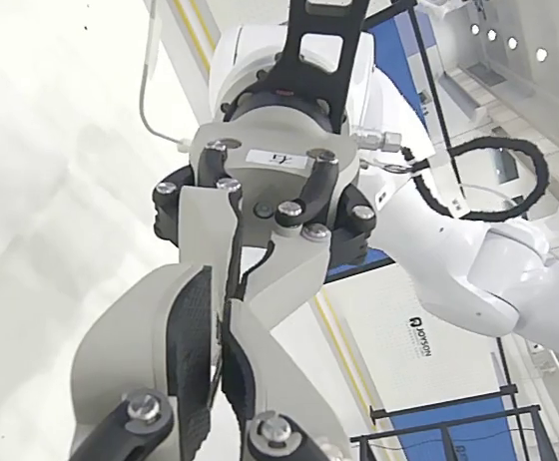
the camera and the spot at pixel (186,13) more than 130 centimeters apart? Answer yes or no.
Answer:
Yes
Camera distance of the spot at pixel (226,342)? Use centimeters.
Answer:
The camera is 11.4 centimeters from the spot at pixel (226,342).
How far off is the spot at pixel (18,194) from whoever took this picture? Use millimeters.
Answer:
282 millimeters or so.
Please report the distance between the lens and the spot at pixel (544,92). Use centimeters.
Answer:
It's 672.4 centimeters away.
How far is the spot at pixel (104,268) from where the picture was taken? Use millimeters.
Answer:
The spot at pixel (104,268) sits about 347 millimeters away.
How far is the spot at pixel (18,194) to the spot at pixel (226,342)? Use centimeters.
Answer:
Roughly 23.0 centimeters in a straight line.
